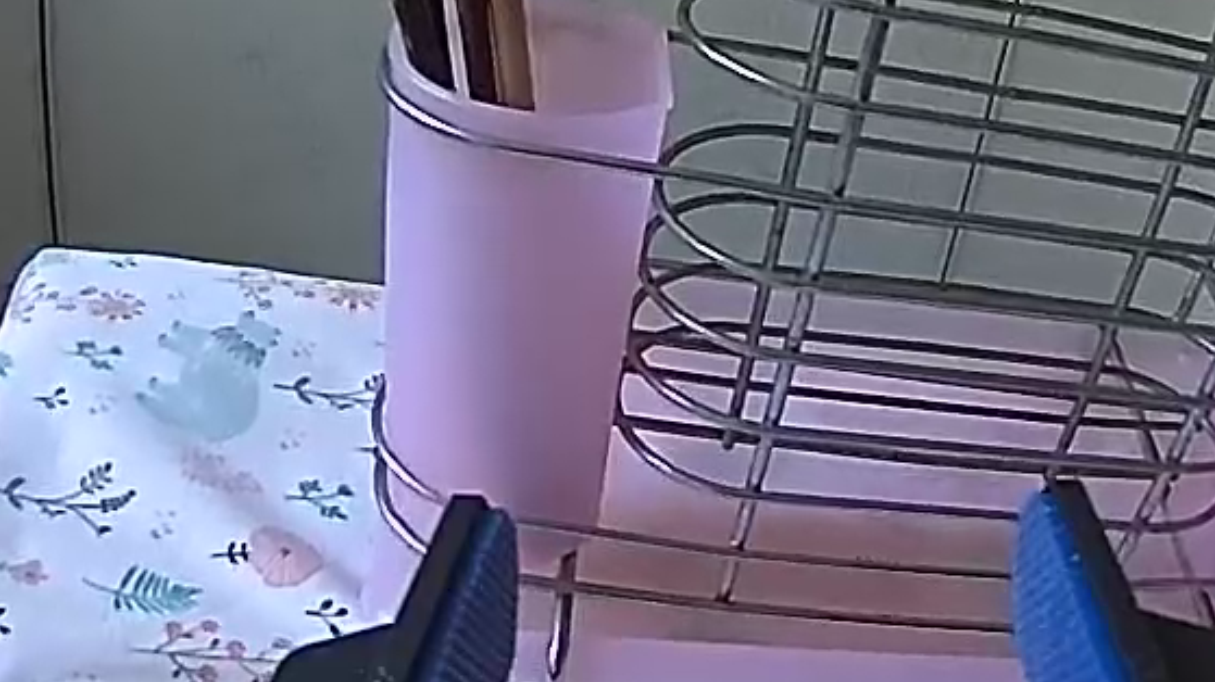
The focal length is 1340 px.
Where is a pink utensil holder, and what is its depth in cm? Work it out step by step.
Pixel: (514, 211)
Opposite edges: (386, 238), (634, 280)
Apparent size = sqrt((634 - 386)^2 + (280 - 238)^2) = 252 px
Actual size ≈ 5.2 cm
Distance = focal length * actual size / apparent size = 1340 * 5.2 / 252 = 27.7 cm
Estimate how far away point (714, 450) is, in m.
0.37
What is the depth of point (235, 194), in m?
1.04
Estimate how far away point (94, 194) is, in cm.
102.4
